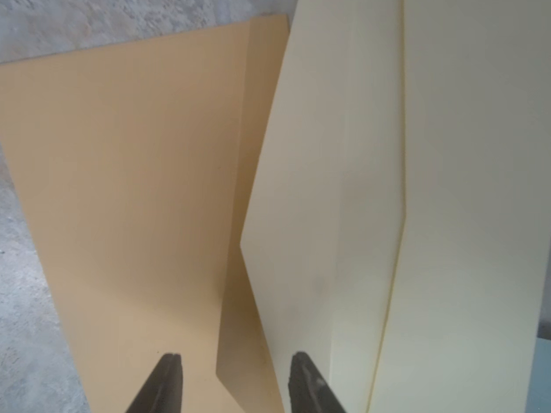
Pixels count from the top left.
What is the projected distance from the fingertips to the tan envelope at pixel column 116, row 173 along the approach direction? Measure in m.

Around 0.044 meters

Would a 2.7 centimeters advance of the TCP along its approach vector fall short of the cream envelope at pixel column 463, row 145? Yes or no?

Yes

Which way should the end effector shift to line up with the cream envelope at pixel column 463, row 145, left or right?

Right

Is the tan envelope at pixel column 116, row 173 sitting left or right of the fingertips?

Left

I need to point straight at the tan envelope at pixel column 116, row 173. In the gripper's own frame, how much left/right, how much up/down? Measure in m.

Left 0.046 meters and up 0.044 meters

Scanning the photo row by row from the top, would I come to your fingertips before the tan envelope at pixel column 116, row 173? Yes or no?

No

